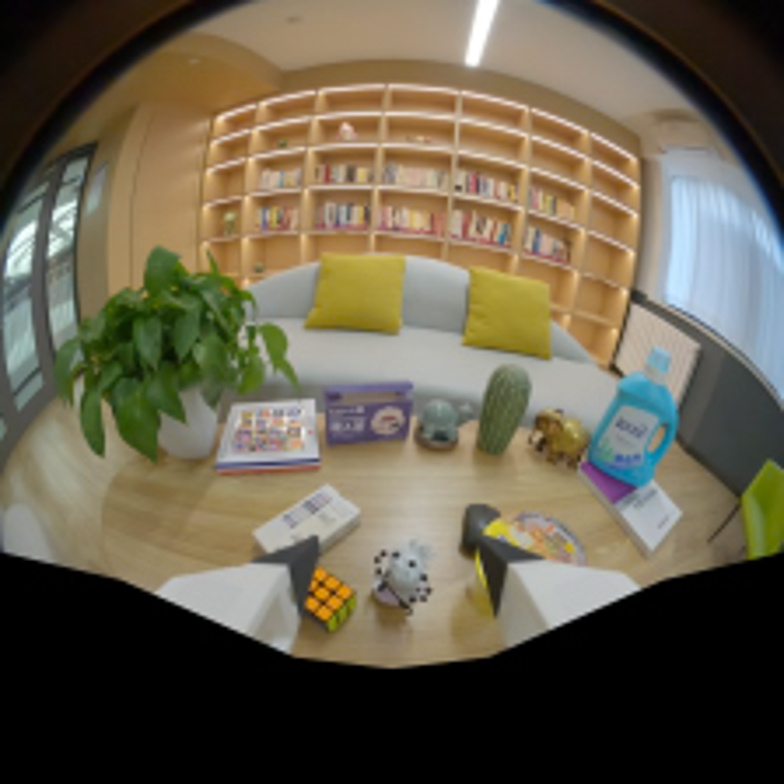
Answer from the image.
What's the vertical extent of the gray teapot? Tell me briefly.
The gray teapot rises 8 cm from the work surface.
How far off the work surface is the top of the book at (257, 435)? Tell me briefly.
The top of the book at (257, 435) is 3 cm above the work surface.
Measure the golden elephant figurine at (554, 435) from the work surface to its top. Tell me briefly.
The golden elephant figurine at (554, 435) stands 10 cm high.
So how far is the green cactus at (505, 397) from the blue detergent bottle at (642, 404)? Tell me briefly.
The green cactus at (505, 397) and the blue detergent bottle at (642, 404) are 28 cm apart.
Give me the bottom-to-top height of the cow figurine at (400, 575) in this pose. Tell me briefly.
The cow figurine at (400, 575) stands 10 cm high.
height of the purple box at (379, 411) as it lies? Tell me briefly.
In this pose, the height of the purple box at (379, 411) is 11 cm.
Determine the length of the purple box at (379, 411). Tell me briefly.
Measured along its longest side, the purple box at (379, 411) is about 16 cm.
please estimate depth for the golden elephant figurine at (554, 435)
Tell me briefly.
The distance between the lens and the golden elephant figurine at (554, 435) is 54 cm.
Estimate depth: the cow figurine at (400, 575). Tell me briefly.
The cow figurine at (400, 575) appears at a camera distance of 26 cm.
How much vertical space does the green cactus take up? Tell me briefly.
The green cactus stands 17 cm high.
